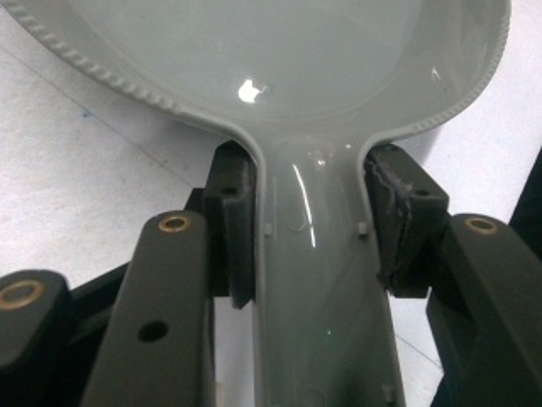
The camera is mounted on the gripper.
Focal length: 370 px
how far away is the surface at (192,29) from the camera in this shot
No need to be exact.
12cm
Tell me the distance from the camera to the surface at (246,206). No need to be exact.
8cm
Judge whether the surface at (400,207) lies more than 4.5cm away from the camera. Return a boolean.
True
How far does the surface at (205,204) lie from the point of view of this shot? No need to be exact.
8cm
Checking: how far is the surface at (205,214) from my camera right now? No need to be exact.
8cm
